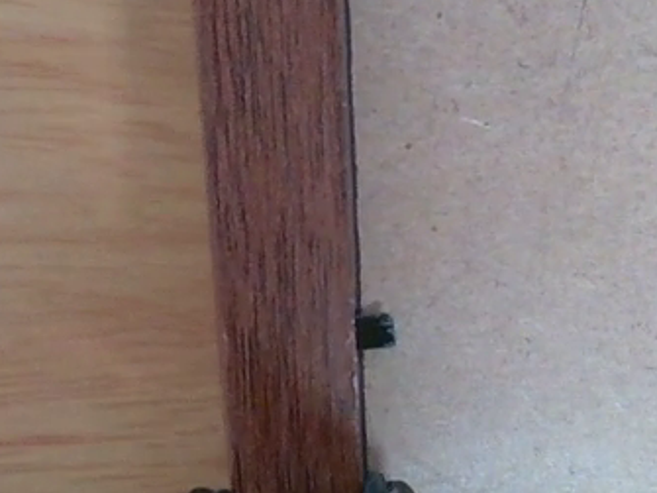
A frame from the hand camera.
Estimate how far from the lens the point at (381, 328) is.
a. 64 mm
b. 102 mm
b
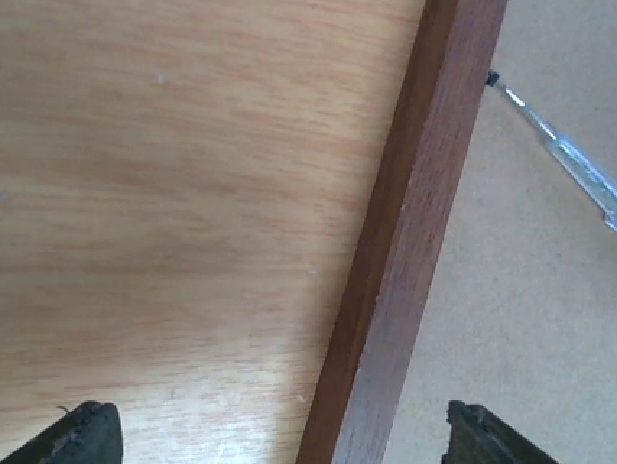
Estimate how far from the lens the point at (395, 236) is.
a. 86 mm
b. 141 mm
b
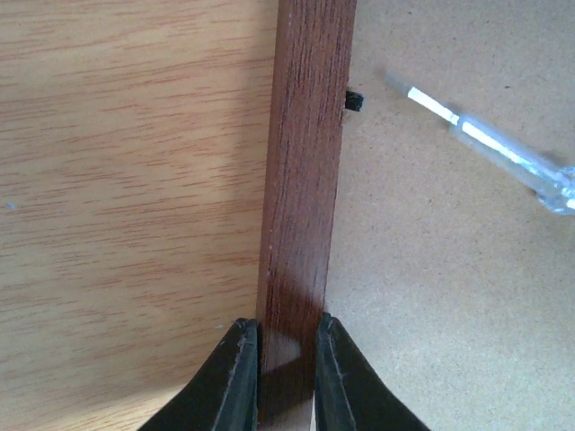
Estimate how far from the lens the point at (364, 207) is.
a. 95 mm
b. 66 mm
a
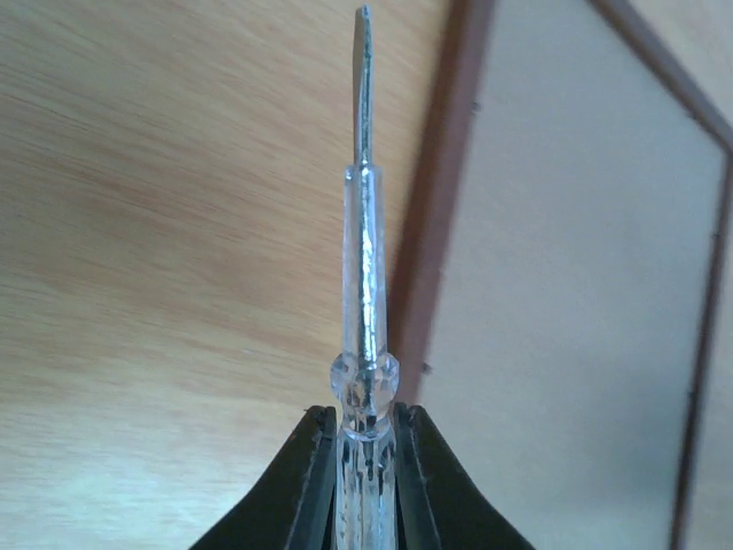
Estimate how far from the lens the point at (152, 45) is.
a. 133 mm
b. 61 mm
a
